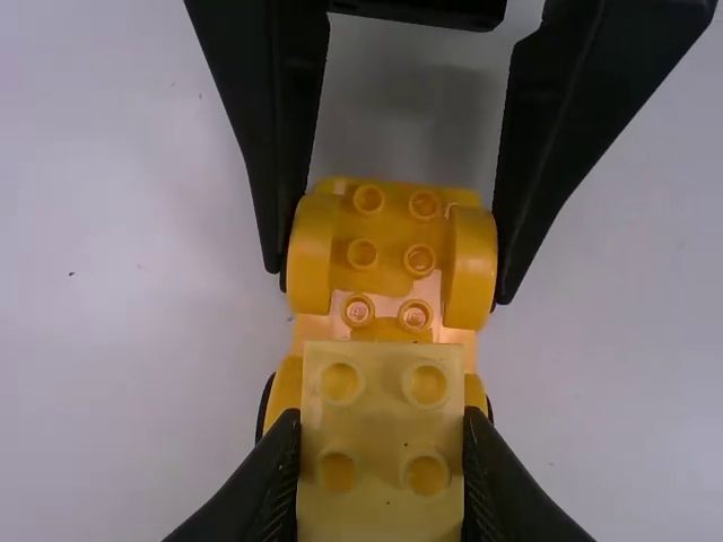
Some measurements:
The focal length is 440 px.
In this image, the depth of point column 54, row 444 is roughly 0.14 m.
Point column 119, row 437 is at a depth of 0.14 m.
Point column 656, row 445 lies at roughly 0.14 m from the camera.
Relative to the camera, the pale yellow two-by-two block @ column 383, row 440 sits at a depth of 0.09 m.
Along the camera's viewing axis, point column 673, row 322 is 0.14 m out.
